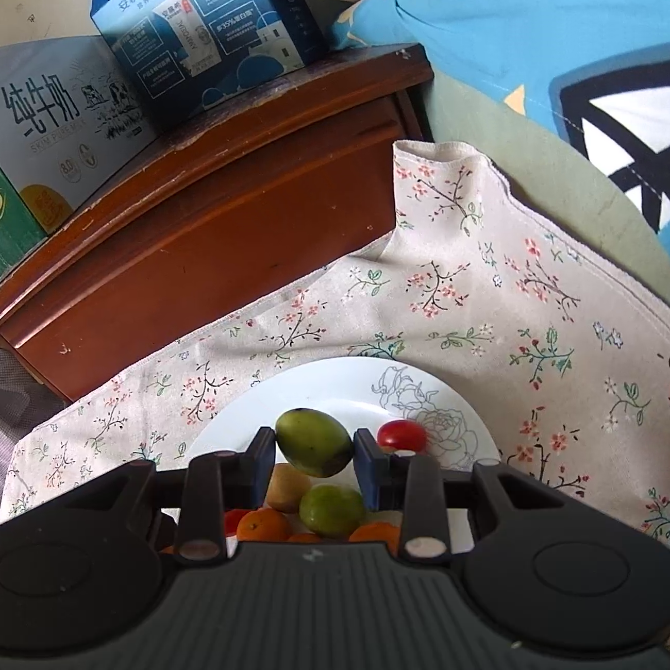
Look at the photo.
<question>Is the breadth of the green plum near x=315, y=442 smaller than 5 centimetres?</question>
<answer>Yes</answer>
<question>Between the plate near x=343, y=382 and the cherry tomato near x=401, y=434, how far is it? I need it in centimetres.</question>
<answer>6.4 centimetres</answer>
